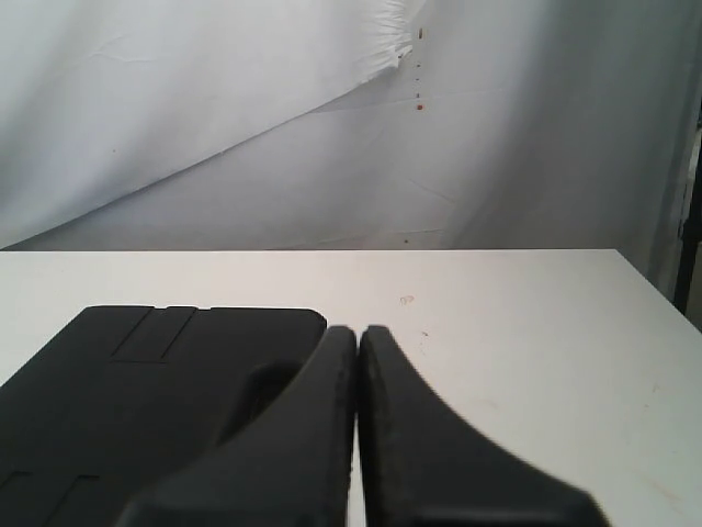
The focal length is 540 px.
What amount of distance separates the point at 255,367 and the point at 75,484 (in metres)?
0.132

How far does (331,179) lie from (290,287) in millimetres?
342

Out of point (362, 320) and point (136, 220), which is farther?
point (136, 220)

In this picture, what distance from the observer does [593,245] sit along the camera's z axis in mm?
973

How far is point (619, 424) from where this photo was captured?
41.5 centimetres

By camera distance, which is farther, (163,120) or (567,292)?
(163,120)

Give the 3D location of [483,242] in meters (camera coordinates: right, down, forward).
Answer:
(0.241, 0.001, 0.977)

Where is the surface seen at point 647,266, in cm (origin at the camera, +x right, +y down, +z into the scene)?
(54.4, 4.5, 99.5)

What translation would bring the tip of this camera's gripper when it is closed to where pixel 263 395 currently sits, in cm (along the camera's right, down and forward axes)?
(-6.4, 7.9, 27.6)

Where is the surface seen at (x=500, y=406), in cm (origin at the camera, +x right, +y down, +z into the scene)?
(12.0, 13.2, 43.3)

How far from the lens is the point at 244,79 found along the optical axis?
0.841 m

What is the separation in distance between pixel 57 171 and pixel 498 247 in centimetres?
76.1

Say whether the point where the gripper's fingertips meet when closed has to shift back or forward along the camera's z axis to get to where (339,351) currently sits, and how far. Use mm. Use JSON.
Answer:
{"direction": "back", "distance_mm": 19}

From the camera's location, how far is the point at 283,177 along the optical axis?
916 mm

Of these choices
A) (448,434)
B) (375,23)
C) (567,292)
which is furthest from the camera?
(375,23)

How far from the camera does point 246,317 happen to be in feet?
1.489

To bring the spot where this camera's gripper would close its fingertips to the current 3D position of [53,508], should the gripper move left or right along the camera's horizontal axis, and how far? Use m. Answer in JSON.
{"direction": "left", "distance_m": 0.155}

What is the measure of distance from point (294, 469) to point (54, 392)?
0.374 meters

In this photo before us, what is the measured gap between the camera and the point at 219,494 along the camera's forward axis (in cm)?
5.5

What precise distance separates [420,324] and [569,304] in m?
0.164

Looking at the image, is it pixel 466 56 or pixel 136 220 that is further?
pixel 136 220

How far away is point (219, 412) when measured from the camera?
34.7cm

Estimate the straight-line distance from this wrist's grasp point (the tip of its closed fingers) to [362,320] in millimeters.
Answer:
435

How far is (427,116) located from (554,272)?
35.6 cm

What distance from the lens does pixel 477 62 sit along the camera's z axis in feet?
2.752

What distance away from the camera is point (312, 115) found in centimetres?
87.1

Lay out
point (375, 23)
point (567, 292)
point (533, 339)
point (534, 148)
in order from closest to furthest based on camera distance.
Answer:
point (533, 339)
point (567, 292)
point (375, 23)
point (534, 148)
